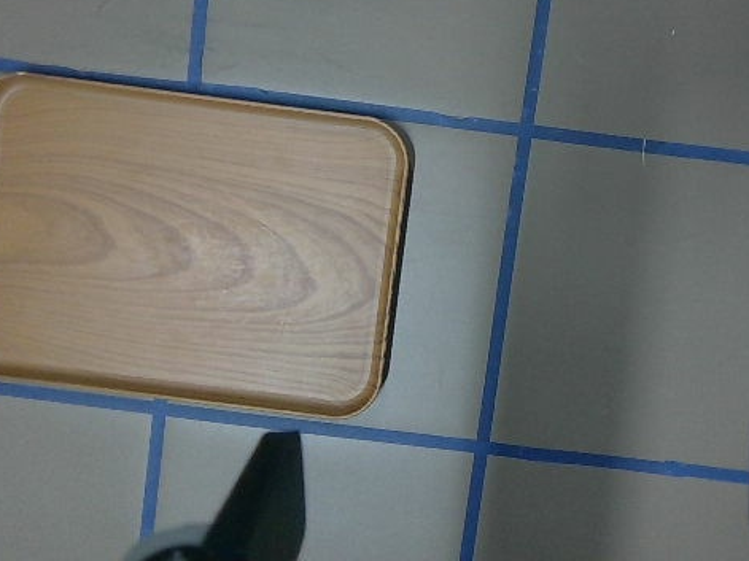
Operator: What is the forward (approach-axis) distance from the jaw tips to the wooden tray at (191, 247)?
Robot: 37.7 centimetres
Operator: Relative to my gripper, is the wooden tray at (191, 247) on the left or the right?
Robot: left
